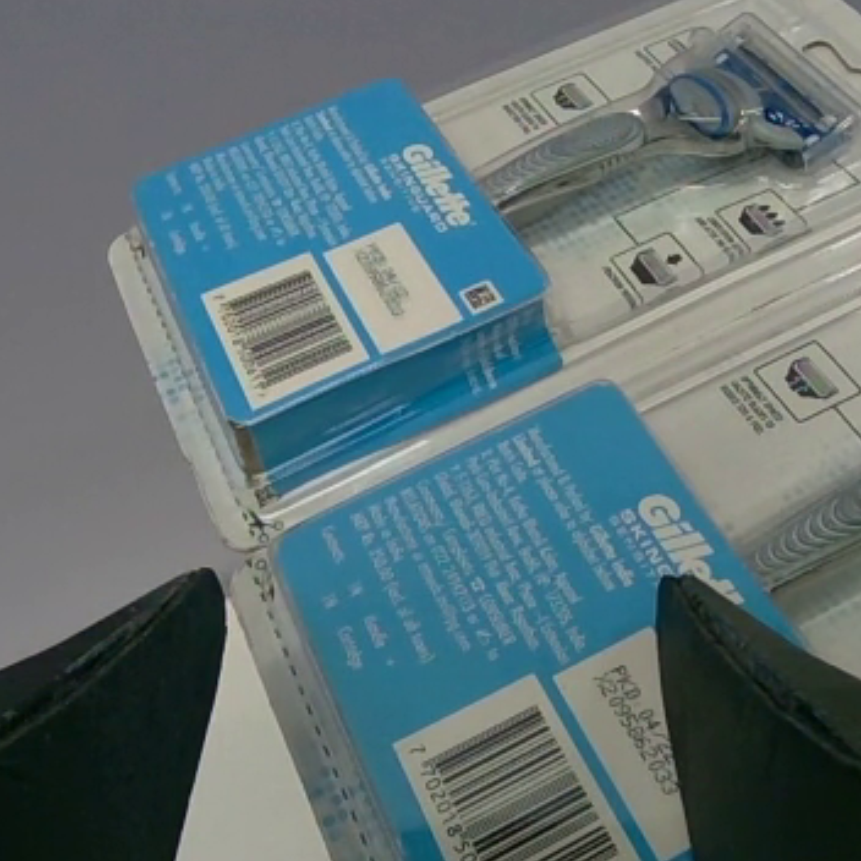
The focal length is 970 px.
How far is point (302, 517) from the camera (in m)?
0.193
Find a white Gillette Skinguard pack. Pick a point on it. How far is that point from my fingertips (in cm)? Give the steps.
Where the fingertips would meet: pixel (441, 591), depth ≈ 14.9 cm
White Gillette Skinguard pack: pixel (368, 267), depth ≈ 19.9 cm
Ahead = object depth − fingertip depth = 19.9 − 14.9 = 5.0 cm
Right of the fingertips ≈ -1.7 cm
Down from the fingertips ≈ -6.1 cm
Straight-line distance = √(ahead² + right² + down²) = √(5.0² + (-1.7)² + (-6.1)²) = 8.1 cm
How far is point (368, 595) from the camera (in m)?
0.161
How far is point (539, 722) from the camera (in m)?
0.147
